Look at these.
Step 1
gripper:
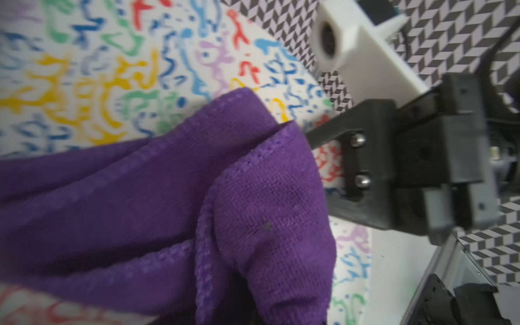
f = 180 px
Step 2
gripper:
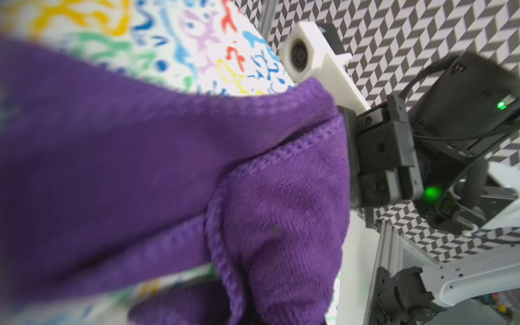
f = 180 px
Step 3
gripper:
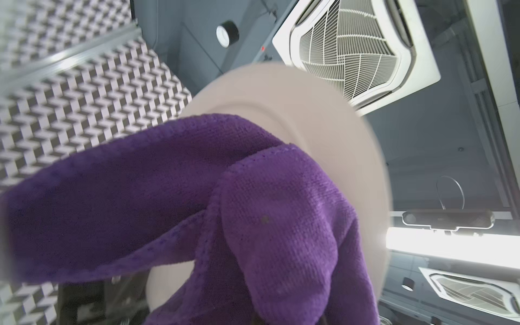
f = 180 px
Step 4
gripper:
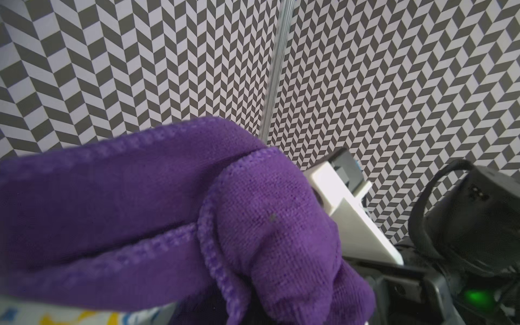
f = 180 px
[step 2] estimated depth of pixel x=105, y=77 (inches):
1.9
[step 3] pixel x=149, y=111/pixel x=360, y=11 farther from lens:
pixel x=360, y=11
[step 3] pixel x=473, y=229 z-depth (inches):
13.0
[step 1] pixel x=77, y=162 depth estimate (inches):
3.2
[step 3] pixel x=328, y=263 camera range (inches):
2.7
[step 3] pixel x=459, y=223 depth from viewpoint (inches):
13.3
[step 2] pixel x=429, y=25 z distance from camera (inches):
17.0
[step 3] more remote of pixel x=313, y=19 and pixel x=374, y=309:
pixel x=313, y=19
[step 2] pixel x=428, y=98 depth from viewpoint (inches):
5.8
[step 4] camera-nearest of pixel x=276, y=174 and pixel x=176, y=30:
pixel x=276, y=174
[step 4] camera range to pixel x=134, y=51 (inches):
13.8
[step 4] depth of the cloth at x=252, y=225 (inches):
2.6
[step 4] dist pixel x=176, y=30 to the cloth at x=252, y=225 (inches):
18.5
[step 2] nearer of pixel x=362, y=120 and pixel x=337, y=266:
pixel x=337, y=266
